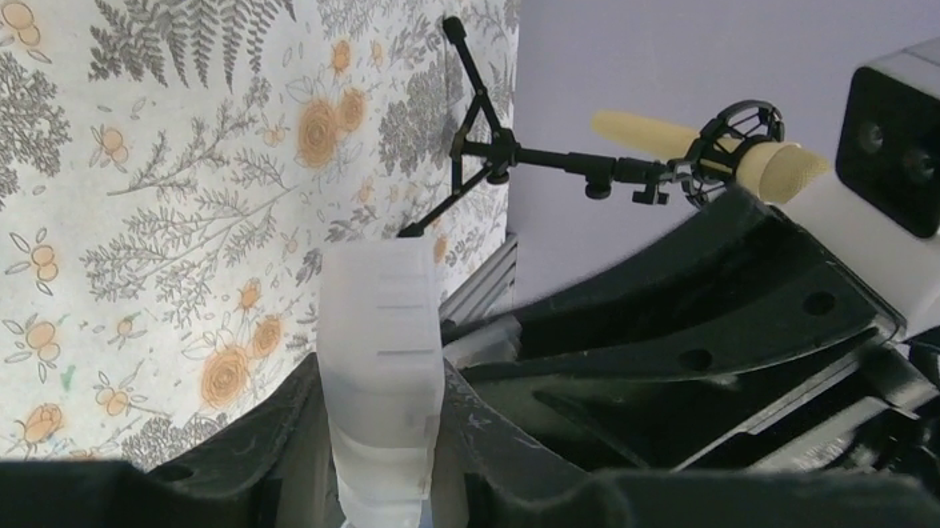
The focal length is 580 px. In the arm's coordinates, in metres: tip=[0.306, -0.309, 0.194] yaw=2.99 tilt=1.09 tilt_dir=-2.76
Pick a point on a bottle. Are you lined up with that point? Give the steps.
Bottle: at (378, 307)
Going straight down, the gripper lands at: (4, 247)
Error right in the image: about -0.020 m (measured in the arm's xy plane; from this camera angle, the point appears right of the landing spot)
Error up in the image: about 0.026 m (measured in the arm's xy plane; from this camera angle, the point appears below the landing spot)
Image right, in the arm's axes = (cos(yaw), sin(yaw)) = (cos(2.99), sin(2.99)) = (-0.989, 0.151)
Image up, in the arm's axes = (-sin(yaw), cos(yaw)) = (-0.151, -0.989)
Move = error right * image right + error up * image up = -0.020 * (-0.989, 0.151) + 0.026 * (-0.151, -0.989) = (0.016, -0.029) m
Target = tip + move = (0.306, -0.309) + (0.016, -0.029) = (0.322, -0.338) m
Length of the move = sqrt(0.016^2 + (-0.029)^2) = 0.033 m
Lined up (within 0.02 m)? 0.033 >= 0.02, so no
